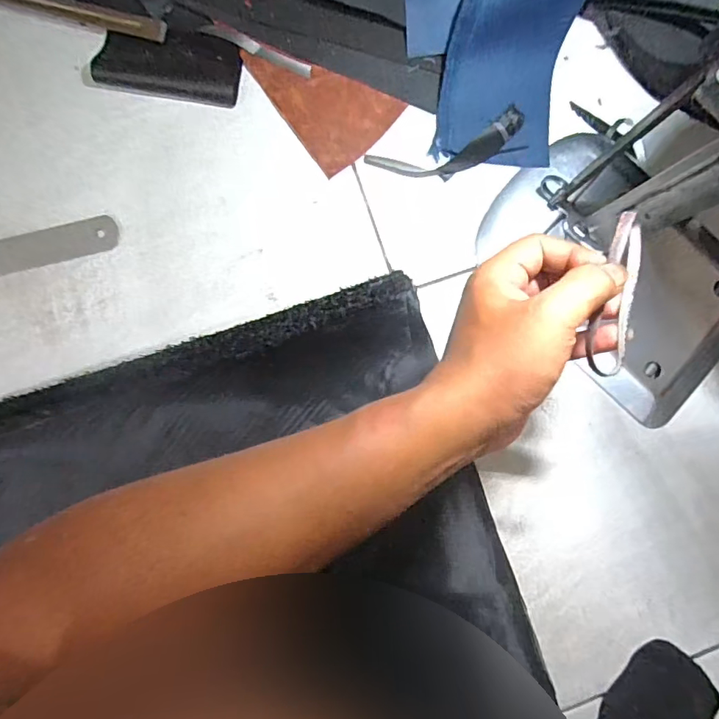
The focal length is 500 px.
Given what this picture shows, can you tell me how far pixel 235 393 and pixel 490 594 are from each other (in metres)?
0.284

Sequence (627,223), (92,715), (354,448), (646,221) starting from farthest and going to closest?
(646,221) > (627,223) > (354,448) > (92,715)

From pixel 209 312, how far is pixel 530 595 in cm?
38.1

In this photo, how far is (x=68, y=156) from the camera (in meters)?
0.426

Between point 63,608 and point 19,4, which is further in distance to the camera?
point 19,4

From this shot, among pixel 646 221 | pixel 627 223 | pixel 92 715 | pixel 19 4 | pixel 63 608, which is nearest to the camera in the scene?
pixel 92 715

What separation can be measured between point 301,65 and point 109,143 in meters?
0.182

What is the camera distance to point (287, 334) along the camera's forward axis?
15.32 inches

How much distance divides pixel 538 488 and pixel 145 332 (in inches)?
14.82

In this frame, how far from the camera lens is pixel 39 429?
1.352ft

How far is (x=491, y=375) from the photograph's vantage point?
9.22 inches

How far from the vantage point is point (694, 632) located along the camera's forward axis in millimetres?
452

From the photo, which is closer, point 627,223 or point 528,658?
point 627,223

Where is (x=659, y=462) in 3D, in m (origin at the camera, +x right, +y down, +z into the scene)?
(0.278, 0.095, 0.459)

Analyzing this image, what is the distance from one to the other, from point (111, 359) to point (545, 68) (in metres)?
0.462

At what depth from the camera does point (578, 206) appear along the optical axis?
44.7 cm

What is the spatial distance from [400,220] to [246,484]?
0.309 metres

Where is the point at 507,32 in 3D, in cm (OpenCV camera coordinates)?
(12.6, -27.8, 42.1)

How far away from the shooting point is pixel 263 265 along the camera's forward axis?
17.38 inches

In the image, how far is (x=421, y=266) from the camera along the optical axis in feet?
1.470

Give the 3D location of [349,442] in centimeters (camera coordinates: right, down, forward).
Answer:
(-0.4, 3.7, 22.3)

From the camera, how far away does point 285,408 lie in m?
0.423

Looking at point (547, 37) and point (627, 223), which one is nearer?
point (627, 223)
